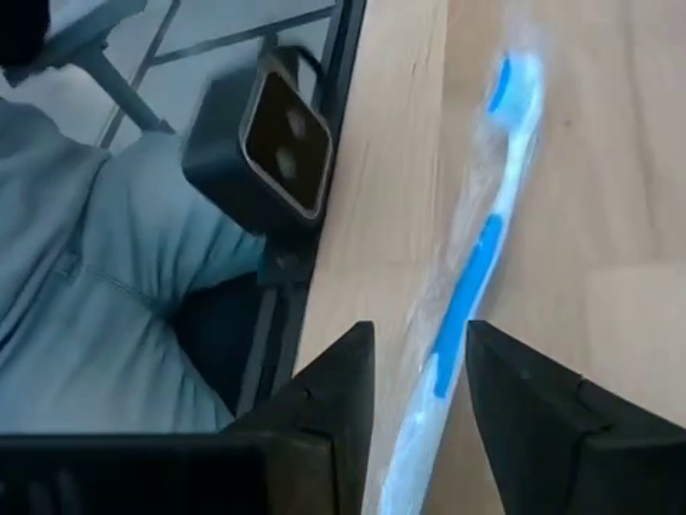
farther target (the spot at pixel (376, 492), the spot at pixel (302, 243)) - The spot at pixel (302, 243)
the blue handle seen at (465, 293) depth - 137 mm
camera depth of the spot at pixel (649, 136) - 139 mm
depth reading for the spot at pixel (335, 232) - 176 mm
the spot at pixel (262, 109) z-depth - 150 mm
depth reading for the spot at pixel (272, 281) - 174 mm
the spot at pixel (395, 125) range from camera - 188 mm
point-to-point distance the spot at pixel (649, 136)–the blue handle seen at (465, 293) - 78 mm
